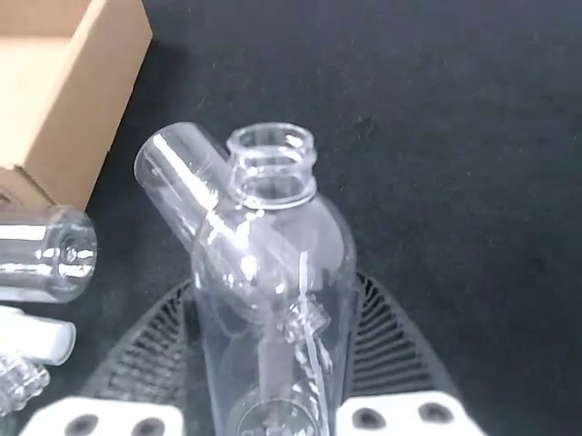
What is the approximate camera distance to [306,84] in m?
0.235

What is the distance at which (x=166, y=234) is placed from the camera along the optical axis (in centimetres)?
19.8

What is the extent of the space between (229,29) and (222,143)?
8.7cm

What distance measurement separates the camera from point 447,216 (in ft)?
0.631

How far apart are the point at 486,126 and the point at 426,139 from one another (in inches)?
1.25

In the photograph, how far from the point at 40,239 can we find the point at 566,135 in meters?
0.246

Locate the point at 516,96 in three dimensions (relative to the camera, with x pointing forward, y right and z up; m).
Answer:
(0.221, 0.123, 0.062)

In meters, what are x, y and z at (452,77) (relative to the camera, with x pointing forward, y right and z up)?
(0.230, 0.093, 0.075)

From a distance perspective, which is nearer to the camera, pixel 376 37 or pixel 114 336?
pixel 114 336

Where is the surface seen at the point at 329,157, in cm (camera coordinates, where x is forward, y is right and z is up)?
(21.2, 2.3, 2.8)

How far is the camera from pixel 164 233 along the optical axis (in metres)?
0.199

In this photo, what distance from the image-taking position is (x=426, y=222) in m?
0.192

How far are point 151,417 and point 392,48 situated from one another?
23.2 cm

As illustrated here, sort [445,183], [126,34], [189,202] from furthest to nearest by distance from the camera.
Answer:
[126,34], [445,183], [189,202]

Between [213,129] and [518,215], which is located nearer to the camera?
[518,215]

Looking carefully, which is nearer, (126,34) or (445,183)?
(445,183)

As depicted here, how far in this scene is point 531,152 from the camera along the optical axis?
205 mm

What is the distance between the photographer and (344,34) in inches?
9.91

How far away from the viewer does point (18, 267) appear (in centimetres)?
16.0

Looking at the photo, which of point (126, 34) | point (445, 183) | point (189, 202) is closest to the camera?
point (189, 202)

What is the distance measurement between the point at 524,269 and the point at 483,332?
0.035m

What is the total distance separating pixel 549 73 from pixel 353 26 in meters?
0.113

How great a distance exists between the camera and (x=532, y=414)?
15.3 centimetres
